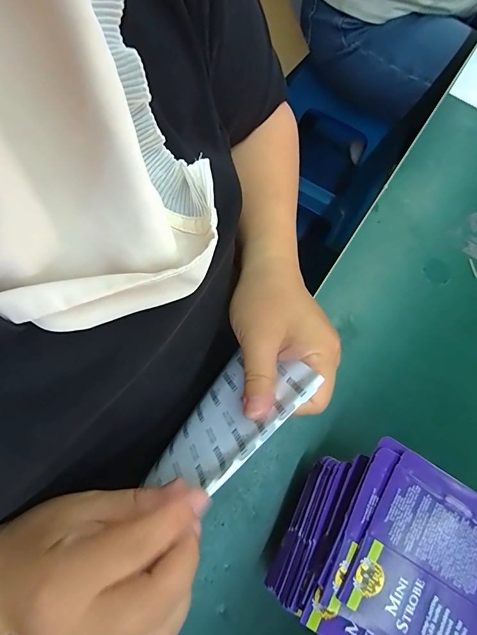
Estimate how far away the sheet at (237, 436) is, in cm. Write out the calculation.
Endpoints: (160, 486), (287, 361)
Physical span ~ 11.7 cm
Span in pixels = sqrt((287 - 160)**2 + (486 - 361)**2) = 178 px
Focal length ~ 370 px
Depth = focal length * physical span / span in pixels = 370 * 11.7 / 178 = 24.3 cm
